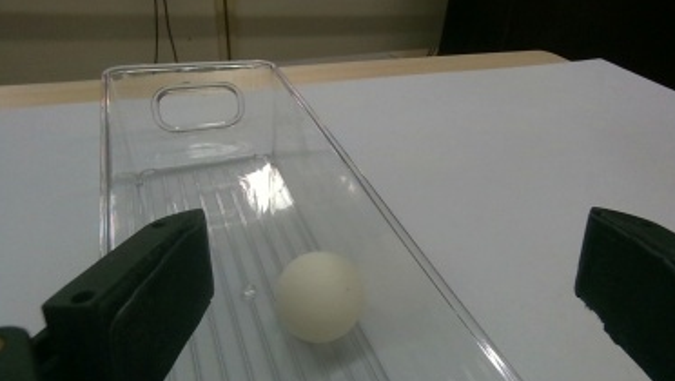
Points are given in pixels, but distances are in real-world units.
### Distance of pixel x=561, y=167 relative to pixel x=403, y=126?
14.4 cm

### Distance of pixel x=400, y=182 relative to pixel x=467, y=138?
10.5 cm

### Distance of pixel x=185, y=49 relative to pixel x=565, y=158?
136.8 cm

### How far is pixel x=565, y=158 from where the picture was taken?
35.2 cm

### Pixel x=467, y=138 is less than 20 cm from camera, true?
no

